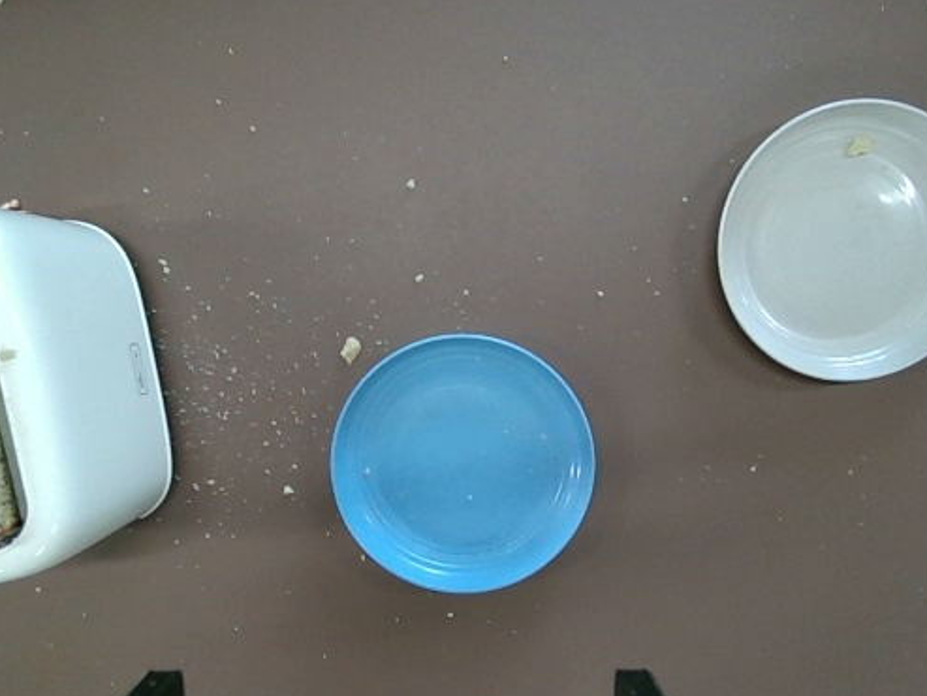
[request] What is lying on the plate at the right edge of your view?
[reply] A small pale crumb
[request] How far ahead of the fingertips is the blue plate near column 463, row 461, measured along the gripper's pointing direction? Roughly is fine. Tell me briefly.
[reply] 40 cm ahead.
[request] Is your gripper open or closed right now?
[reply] Open
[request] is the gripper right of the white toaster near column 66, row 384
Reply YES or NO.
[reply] YES
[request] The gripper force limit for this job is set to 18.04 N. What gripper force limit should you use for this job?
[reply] The gripper force limit is 18.04 N.
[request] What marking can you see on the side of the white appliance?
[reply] There is a small rounded rectangular outline like a logo or label on it.
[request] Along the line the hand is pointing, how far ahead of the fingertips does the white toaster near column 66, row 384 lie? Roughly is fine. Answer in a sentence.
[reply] I'd say 27 cm.
